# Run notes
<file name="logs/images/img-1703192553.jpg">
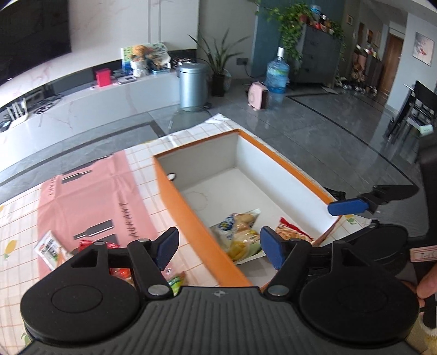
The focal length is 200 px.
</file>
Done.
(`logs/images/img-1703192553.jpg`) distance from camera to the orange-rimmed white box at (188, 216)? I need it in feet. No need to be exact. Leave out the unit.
1

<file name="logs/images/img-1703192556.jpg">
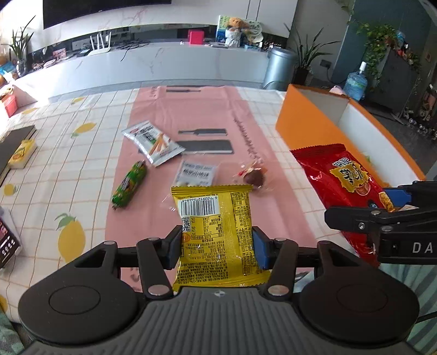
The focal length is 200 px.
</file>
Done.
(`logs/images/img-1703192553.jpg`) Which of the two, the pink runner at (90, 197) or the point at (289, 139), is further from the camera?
point at (289, 139)

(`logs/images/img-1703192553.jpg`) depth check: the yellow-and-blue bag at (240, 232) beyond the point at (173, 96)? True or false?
false

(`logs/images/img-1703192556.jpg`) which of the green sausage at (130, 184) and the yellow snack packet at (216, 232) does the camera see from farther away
green sausage

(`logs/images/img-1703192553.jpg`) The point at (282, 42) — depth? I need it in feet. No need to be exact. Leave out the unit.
7

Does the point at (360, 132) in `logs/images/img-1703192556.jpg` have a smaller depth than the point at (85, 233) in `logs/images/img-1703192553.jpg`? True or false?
false

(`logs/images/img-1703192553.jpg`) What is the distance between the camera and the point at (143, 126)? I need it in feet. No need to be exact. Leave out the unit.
5

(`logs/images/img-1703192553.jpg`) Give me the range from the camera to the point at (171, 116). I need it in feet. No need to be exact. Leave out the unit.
5

